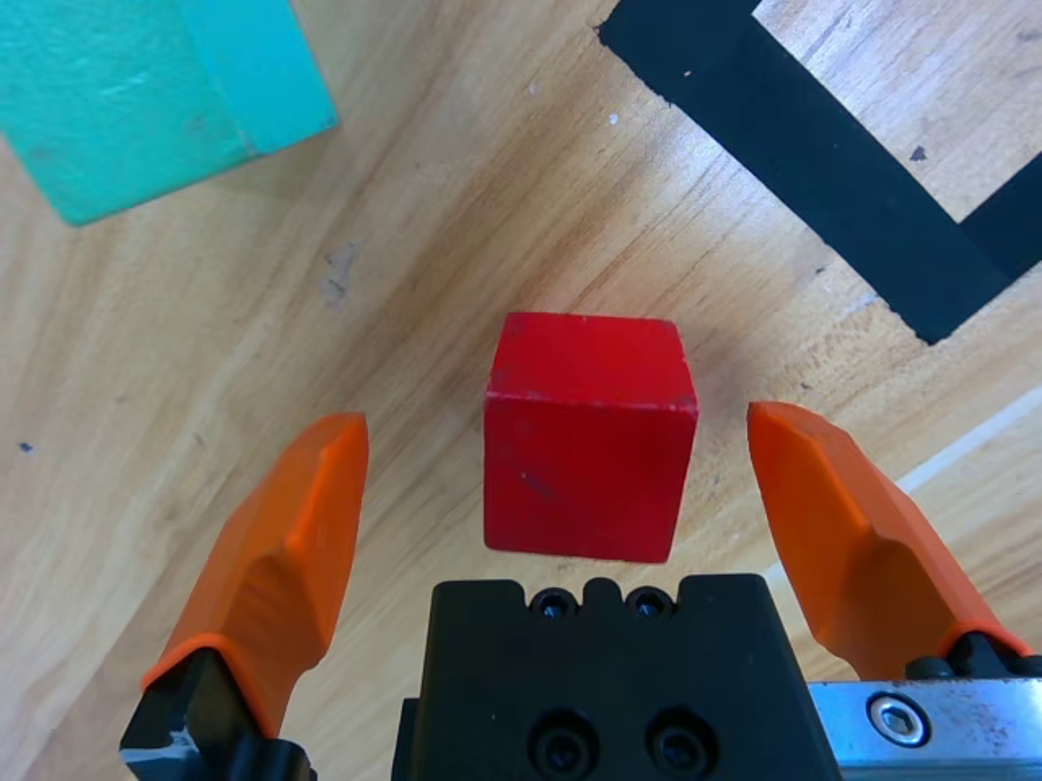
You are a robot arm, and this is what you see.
Query: What's the camera's distance to the red cube (inches)? Round it. Digits only.
Result: 5
Query: teleop here, will the red cube fit between the pads at 1 inch open?
Result: No.
